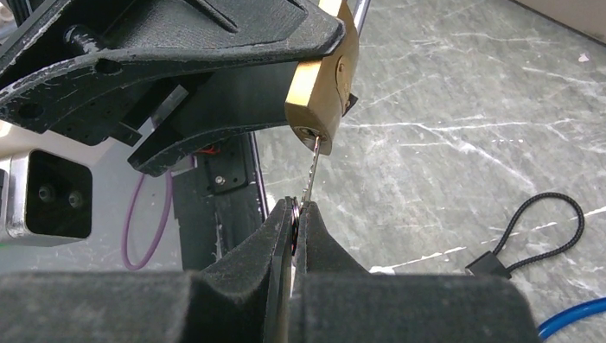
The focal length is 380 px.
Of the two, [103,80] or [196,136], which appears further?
[196,136]

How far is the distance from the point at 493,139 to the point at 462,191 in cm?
7.6

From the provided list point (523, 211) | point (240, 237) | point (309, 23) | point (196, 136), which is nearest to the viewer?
point (309, 23)

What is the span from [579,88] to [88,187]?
20.34 inches

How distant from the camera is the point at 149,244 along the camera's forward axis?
0.524 m

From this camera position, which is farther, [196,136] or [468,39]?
[468,39]

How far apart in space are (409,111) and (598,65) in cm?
23.1

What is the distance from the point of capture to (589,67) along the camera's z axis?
1.449 ft

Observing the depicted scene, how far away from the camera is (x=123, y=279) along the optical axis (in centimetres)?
3.4

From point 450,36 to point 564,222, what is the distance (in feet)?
0.913

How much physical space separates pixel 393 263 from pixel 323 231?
13.69 inches

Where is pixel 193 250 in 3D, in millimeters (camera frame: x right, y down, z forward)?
(-145, 104, 500)

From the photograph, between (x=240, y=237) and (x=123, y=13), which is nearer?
(x=123, y=13)

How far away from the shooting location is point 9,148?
0.562ft

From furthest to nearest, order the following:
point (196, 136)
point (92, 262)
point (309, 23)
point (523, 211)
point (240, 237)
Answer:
point (92, 262) > point (240, 237) > point (523, 211) > point (196, 136) > point (309, 23)

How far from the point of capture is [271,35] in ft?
0.421

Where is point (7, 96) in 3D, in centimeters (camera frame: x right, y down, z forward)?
(-9.8, -2.5, 12.6)

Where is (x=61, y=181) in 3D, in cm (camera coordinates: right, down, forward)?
(-12.1, 0.5, 19.0)

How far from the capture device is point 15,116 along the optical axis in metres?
0.132

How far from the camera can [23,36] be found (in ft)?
0.427

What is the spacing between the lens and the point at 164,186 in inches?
21.65

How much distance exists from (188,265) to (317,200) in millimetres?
190

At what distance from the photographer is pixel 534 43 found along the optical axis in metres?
0.471
